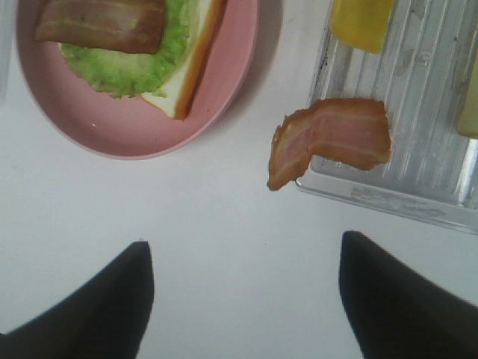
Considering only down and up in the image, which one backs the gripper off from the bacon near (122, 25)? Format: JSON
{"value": "down"}
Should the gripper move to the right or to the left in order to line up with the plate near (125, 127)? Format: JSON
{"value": "left"}
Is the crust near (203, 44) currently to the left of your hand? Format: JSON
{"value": true}
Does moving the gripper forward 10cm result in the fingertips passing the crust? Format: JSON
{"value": false}
